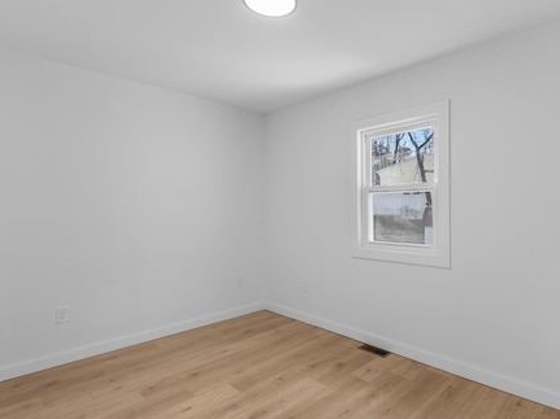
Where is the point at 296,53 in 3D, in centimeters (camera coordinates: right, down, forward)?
(15, -119, 261)

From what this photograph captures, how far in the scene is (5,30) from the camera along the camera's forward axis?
2565 mm

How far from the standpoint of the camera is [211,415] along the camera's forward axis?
216 centimetres

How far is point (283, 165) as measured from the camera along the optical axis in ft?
13.4

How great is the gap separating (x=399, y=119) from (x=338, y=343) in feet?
6.95

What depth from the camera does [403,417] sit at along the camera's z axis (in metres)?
1.96

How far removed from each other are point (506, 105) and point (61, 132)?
3.45m

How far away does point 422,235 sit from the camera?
279 cm

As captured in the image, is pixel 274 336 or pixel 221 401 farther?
pixel 274 336

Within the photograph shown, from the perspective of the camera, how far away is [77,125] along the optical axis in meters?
3.15

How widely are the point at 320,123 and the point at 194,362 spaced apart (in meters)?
2.57

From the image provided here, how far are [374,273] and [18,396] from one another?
2763 mm

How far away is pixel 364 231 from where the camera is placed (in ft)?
10.6

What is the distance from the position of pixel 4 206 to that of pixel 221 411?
2.21 metres

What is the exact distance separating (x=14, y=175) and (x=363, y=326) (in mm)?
3111

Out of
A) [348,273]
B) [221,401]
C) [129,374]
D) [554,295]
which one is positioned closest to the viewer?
[554,295]

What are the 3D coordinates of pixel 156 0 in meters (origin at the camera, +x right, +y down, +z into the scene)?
(-0.68, -1.20, 2.08)

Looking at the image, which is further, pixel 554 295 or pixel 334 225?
pixel 334 225

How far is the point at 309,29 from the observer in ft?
7.37

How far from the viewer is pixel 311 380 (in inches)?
97.7

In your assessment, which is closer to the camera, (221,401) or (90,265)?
(221,401)

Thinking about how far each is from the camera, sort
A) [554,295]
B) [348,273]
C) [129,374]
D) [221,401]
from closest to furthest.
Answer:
[554,295]
[221,401]
[129,374]
[348,273]

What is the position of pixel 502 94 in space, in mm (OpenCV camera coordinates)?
(1561, -809, 2164)
